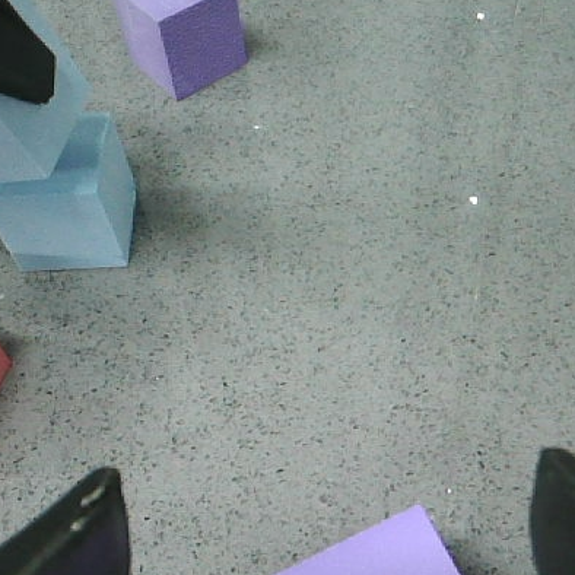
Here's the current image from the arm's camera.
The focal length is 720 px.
Question: How far ahead of your fingertips is the purple cube @ x=183, y=26, counting only the way the gripper faces in centimeters?
Answer: 38.7

Question: What side-to-side motion aligns the claw with the smooth blue block @ x=69, y=219 in centimeters? Use signs: + is right.
Answer: -13.6

Question: Is the gripper going to be short of the smooth blue block @ x=69, y=219 even after moving 15cm in the direction it points? (yes/no)
Answer: yes

Question: The purple cube @ x=183, y=26, left or right of the fingertips, and how much in centimeters? Positive means right.
Answer: -9.3

Question: How far above or below the gripper's pointing line does the purple cube @ x=183, y=26 sit in the in-hand camera in centimeters? Use signs: + is down.
Answer: -8.2

